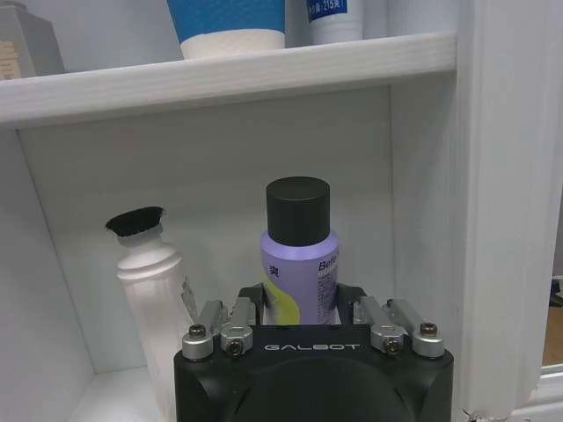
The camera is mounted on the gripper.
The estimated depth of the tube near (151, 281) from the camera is 201 millimetres.
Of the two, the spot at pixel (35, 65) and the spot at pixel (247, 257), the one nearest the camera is the spot at pixel (35, 65).
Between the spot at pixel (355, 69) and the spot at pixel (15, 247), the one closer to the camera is the spot at pixel (355, 69).
